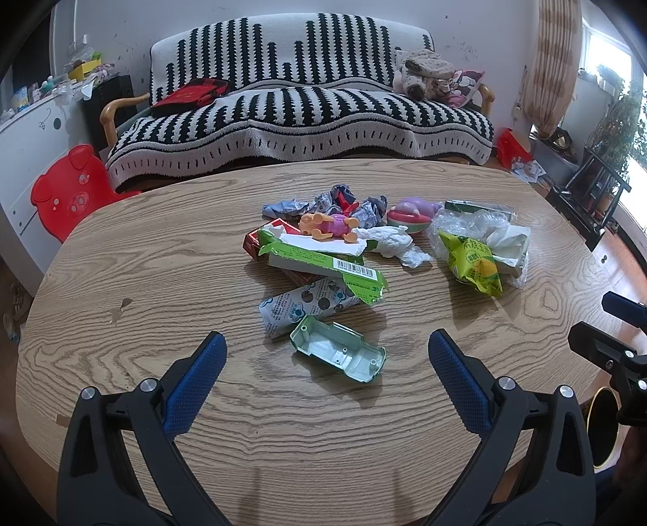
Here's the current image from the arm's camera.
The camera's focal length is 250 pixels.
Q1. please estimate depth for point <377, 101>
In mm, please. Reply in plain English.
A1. 756 millimeters from the camera.

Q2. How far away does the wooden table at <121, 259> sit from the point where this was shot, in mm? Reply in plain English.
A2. About 283 millimeters from the camera.

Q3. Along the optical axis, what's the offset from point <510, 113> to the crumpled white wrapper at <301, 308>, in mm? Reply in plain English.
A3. I'd say -1217 millimeters.

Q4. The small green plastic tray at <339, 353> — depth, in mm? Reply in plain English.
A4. Maybe 192 millimeters.

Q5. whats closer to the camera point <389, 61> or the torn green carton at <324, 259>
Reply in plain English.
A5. Looks like the torn green carton at <324, 259>.

